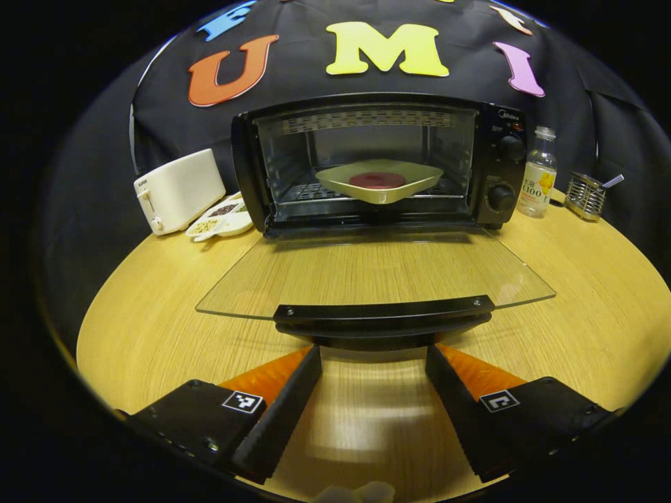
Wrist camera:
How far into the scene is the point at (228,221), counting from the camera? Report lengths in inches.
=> 13.3 inches
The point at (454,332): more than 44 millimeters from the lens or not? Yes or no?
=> Yes
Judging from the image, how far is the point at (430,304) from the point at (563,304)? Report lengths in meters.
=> 0.156 meters
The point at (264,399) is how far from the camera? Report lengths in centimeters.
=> 7.7 centimeters
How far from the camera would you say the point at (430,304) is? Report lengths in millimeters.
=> 109 millimeters
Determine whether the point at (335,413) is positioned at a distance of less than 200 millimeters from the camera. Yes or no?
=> Yes
